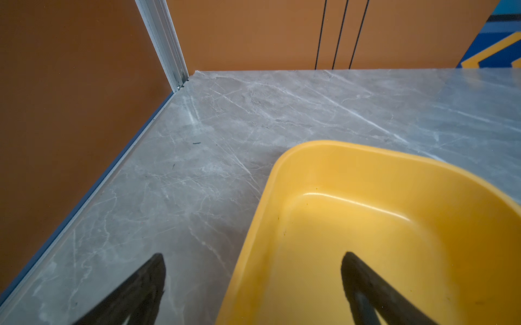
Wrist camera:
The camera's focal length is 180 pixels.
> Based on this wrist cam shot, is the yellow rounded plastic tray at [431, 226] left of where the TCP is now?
no
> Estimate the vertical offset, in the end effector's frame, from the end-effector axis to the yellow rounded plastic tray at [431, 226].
down 1.4 in
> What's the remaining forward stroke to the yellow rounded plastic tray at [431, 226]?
2.2 in
